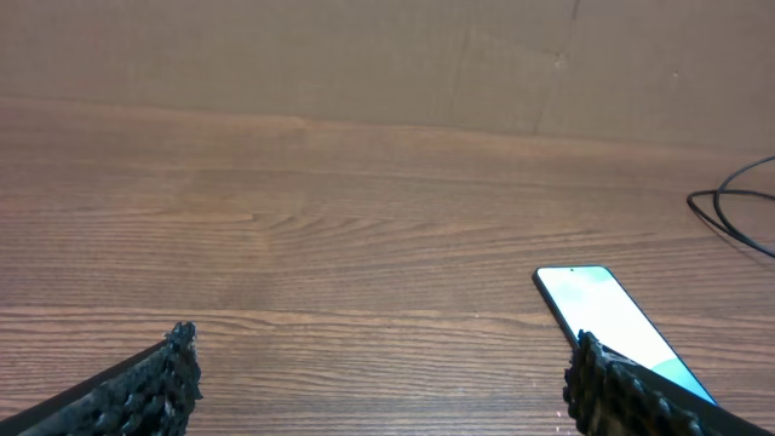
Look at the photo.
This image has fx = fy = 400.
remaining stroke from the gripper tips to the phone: 7.6 inches
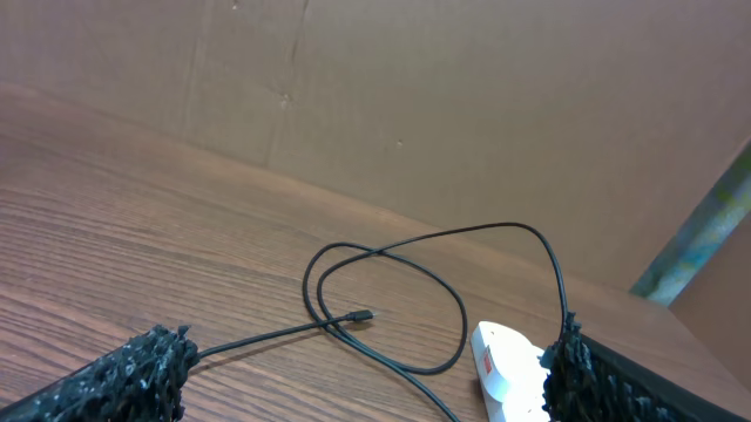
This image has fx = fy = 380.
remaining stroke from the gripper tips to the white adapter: 6.1 inches
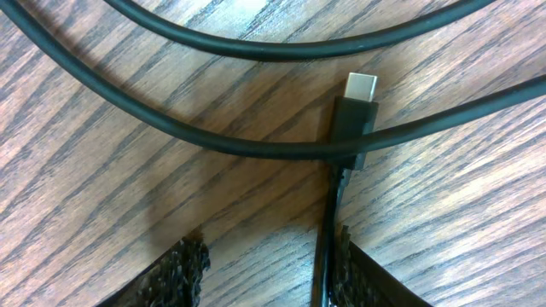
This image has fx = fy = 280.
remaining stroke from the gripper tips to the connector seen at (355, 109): 0.2 inches
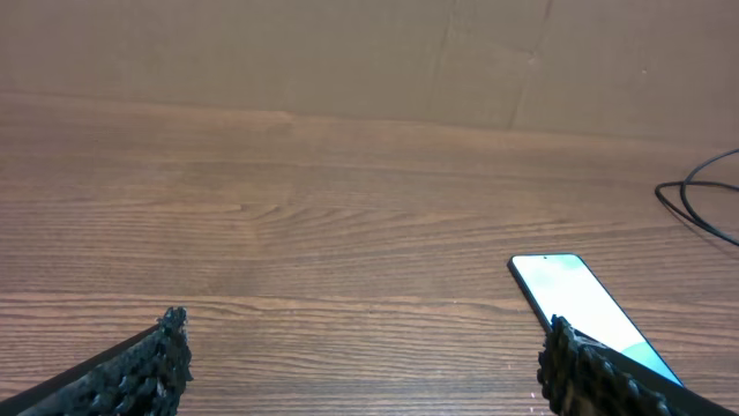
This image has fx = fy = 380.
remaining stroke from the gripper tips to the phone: 7.6 inches
